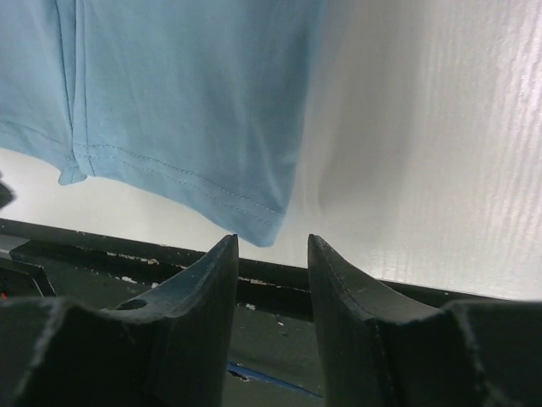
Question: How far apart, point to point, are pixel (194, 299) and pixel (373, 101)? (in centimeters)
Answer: They're about 9.7 cm apart.

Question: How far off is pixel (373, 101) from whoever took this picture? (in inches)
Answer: 5.0 in or so.

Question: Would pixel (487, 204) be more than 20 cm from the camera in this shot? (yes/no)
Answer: no

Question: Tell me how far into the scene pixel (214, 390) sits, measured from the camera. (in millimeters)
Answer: Roughly 94 mm from the viewpoint.

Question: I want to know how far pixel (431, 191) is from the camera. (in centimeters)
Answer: Pixel (431, 191) sits about 13.3 cm away.

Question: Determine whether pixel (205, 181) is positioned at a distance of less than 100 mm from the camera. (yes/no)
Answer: no

